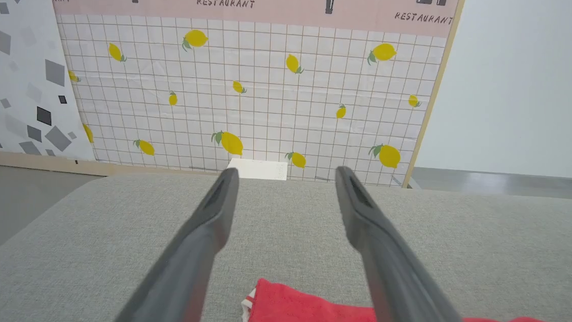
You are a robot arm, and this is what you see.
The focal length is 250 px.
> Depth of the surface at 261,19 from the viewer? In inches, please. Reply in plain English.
It's 28.9 inches away.
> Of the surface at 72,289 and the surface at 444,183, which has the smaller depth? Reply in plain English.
The surface at 72,289 sits closer.
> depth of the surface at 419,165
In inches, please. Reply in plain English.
Close to 44.7 inches.
